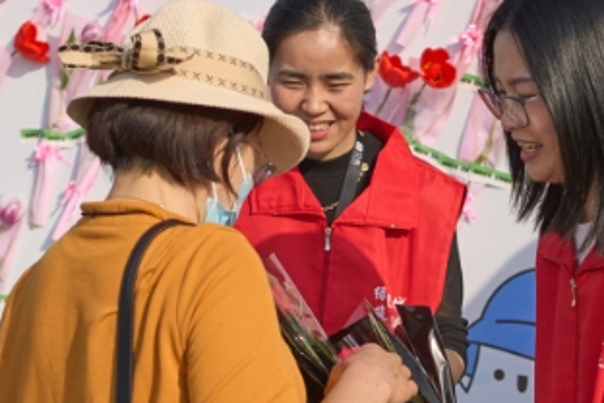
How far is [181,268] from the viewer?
169cm

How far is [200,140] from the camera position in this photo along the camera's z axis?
1826 mm

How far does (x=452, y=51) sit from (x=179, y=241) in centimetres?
211

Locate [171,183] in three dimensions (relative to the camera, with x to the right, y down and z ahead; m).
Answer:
(-0.19, -0.03, 1.83)

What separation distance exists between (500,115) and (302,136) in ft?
1.18

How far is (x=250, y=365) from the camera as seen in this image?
1.66 m

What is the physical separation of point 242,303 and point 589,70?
687 mm

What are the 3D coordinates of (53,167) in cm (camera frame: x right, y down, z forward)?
(-78, -11, 391)

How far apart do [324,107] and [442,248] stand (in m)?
0.42

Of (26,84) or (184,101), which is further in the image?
(26,84)

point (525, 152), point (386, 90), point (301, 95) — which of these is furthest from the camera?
point (386, 90)

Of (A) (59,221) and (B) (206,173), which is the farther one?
(A) (59,221)

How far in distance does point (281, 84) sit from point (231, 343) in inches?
50.1

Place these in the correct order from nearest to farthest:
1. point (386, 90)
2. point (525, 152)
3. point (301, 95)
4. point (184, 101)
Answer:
1. point (184, 101)
2. point (525, 152)
3. point (301, 95)
4. point (386, 90)

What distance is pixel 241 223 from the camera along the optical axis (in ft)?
9.61

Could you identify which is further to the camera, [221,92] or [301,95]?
[301,95]

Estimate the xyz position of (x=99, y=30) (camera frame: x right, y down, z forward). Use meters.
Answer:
(-0.62, -0.53, 3.86)

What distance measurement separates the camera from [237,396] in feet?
5.37

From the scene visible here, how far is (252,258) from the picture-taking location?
175 cm

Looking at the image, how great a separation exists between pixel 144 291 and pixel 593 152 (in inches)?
30.2

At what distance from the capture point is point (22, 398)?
180cm

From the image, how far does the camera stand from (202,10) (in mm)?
1961
